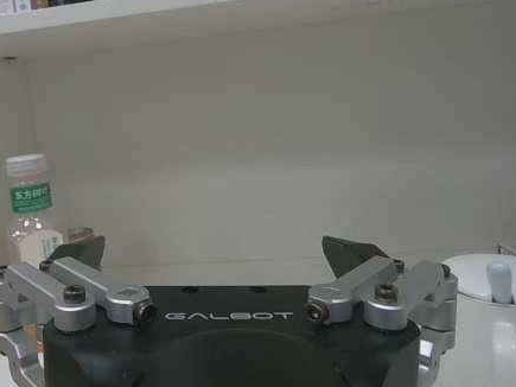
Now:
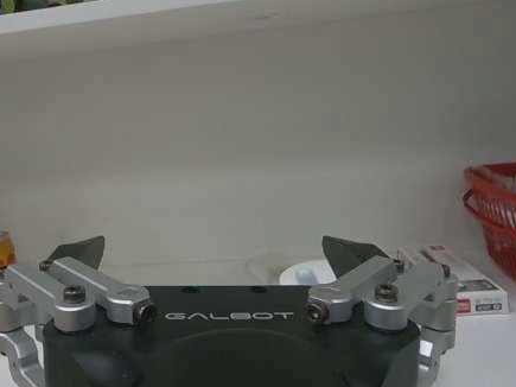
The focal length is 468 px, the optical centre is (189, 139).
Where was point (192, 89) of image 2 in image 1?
[278, 80]
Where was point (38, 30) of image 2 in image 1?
[156, 13]
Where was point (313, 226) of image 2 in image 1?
[400, 224]
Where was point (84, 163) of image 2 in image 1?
[161, 157]
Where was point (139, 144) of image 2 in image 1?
[220, 137]
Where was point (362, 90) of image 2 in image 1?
[459, 81]
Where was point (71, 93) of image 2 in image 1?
[149, 84]
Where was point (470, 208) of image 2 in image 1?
out of view
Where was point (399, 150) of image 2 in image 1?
[497, 142]
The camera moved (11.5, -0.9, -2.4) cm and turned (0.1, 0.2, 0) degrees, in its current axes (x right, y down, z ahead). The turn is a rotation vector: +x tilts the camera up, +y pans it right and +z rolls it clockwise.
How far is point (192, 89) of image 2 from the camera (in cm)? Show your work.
Match in image 1: (278, 80)
Lens distortion: small
Corrected for the turn = (278, 80) rotated by (-0.1, -0.2, 0) degrees = (276, 81)
Shift in x = 276 - 192 = 84 px
Pixels from centre = 276 - 189 = 87 px
Depth = (focal length * move right - pixels from centre * move ahead) / shift = (468 * 11.5 - 87 * (-2.4)) / 84 = (5382 - (-208.8)) / 84 = 5590.8 / 84 = 66.6 cm
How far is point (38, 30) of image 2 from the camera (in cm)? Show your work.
Match in image 1: (156, 13)
Lens distortion: small
Corrected for the turn = (156, 13) rotated by (-0.1, -0.2, 0) degrees = (154, 14)
Shift in x = 154 - 38 = 116 px
Pixels from centre = 154 - 189 = -35 px
Depth = (focal length * move right - pixels from centre * move ahead) / shift = (468 * 11.5 - (-35) * (-2.4)) / 116 = (5382 - 84) / 116 = 5298 / 116 = 45.7 cm
